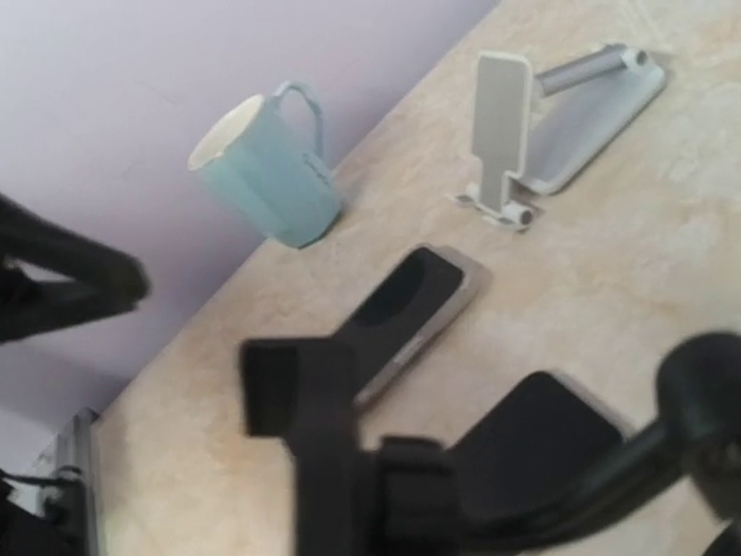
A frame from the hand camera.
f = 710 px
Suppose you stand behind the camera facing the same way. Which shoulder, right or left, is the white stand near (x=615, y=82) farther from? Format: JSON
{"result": "left"}
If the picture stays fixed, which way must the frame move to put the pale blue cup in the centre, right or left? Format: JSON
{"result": "left"}
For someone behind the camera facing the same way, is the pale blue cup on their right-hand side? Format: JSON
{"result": "no"}
